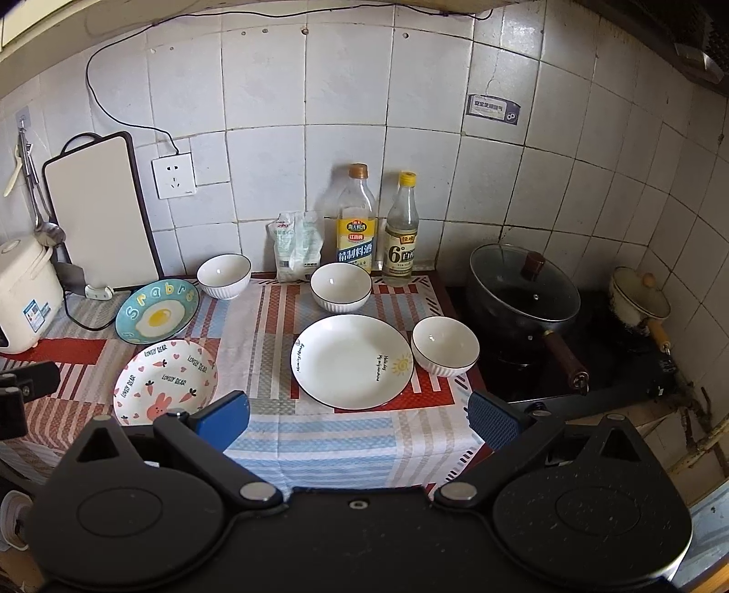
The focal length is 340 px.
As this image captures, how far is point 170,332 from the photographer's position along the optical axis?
60.2 cm

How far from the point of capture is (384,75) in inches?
19.60

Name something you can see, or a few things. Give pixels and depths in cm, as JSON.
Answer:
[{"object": "white sun plate", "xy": [351, 360], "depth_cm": 58.4}, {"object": "bottles", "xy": [355, 228], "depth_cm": 64.3}, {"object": "bag", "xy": [295, 247], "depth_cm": 69.8}, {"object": "teal fried-egg plate", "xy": [158, 310], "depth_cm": 64.6}, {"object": "lidded pot", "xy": [524, 292], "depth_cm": 59.3}, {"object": "pink rabbit plate", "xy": [164, 383], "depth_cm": 51.6}]

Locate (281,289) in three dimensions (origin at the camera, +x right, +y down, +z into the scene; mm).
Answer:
(-160, -58, 717)

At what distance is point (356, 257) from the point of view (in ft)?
2.25

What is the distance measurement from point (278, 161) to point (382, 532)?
66.1cm

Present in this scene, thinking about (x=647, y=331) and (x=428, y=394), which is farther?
(x=647, y=331)

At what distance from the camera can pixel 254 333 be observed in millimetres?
621

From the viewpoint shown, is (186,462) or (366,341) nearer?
(186,462)

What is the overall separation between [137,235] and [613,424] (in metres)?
0.80

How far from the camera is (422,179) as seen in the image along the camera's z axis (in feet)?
2.13

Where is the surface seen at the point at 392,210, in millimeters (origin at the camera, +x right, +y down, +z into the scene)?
(72, -212, 659)

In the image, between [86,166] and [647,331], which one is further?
[647,331]

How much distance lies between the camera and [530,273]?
1.979ft

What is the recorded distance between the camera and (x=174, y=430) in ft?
0.26

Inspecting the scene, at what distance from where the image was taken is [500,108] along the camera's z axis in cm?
54.1

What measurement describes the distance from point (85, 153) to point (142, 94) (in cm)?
18.2

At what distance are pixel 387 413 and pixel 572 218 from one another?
2.234ft
